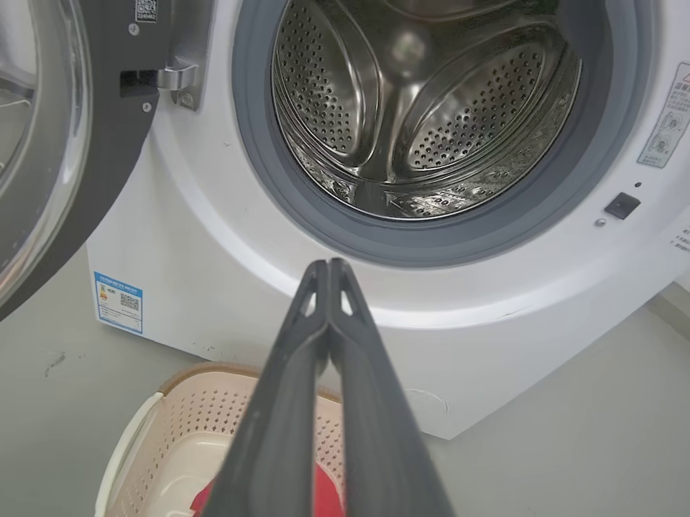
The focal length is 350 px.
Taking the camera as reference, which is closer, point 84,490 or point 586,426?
point 84,490

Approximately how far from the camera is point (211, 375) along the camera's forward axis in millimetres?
430

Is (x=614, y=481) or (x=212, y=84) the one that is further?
(x=614, y=481)

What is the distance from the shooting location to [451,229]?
411 millimetres

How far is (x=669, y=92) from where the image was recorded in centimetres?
27.0

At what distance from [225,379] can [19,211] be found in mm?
313

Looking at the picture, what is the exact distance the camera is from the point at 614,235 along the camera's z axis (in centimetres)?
35.2

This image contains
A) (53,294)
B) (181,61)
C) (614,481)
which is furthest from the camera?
(614,481)

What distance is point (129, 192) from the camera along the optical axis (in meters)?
0.373

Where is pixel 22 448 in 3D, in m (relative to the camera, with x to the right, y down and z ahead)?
(-0.398, 0.236, 0.413)

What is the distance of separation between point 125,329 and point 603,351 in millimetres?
1208

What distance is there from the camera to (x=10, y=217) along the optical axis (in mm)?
189

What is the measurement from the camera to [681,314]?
1384mm

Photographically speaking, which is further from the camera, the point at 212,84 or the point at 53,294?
the point at 53,294

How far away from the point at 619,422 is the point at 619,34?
93.1 cm

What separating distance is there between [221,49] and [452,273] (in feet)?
1.067

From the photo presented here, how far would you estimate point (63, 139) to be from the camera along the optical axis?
159 millimetres

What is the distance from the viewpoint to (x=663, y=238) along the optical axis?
326 mm

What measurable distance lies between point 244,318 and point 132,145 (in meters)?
0.267

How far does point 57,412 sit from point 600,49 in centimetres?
72.5

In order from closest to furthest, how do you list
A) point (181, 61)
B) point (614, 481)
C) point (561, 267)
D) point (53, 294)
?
point (181, 61), point (561, 267), point (53, 294), point (614, 481)

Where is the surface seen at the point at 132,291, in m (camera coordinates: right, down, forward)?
(-0.292, 0.046, 0.476)

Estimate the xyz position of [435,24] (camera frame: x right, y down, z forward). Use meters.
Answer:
(0.154, -0.397, 0.586)
